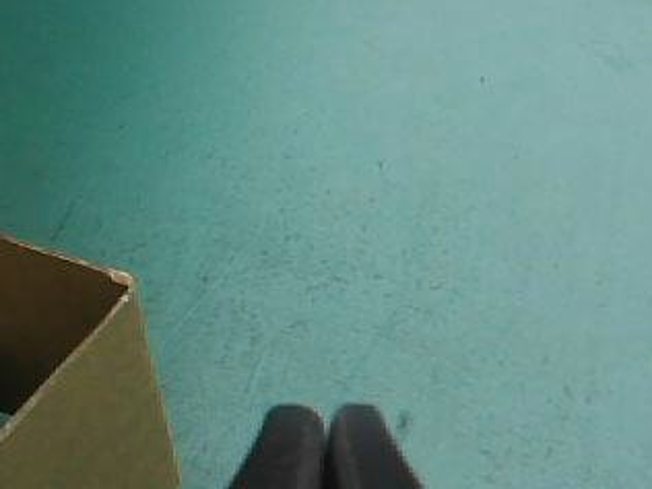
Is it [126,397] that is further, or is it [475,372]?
[475,372]

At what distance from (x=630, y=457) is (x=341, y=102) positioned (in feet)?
0.783

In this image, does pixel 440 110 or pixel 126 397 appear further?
pixel 440 110

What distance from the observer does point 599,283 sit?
0.522 metres

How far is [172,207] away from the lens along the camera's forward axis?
0.523m

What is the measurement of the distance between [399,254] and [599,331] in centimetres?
10.5

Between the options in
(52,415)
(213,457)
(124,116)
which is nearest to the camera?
(52,415)

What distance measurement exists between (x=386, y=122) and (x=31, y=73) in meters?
0.198

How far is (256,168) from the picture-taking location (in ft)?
1.772

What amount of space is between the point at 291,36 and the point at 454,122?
10.9cm

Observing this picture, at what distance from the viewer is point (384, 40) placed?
1.947ft

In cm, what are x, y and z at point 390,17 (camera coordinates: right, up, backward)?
(3.9, 13.5, -60.3)

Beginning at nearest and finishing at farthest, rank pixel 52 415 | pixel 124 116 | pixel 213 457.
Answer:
pixel 52 415
pixel 213 457
pixel 124 116

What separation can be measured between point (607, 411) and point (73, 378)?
269 millimetres

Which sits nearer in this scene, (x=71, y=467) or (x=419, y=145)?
(x=71, y=467)

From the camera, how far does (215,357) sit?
1.587ft

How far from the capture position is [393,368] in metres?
0.488

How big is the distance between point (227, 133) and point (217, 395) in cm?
15.1

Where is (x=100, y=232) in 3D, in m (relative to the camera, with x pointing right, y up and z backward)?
(-0.114, 0.006, -0.513)

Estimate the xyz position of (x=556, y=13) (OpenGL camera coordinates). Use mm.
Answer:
(139, 140, -615)

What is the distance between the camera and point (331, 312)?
50.0 cm

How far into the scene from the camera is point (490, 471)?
18.36 inches

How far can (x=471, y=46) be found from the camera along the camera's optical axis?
1.956ft
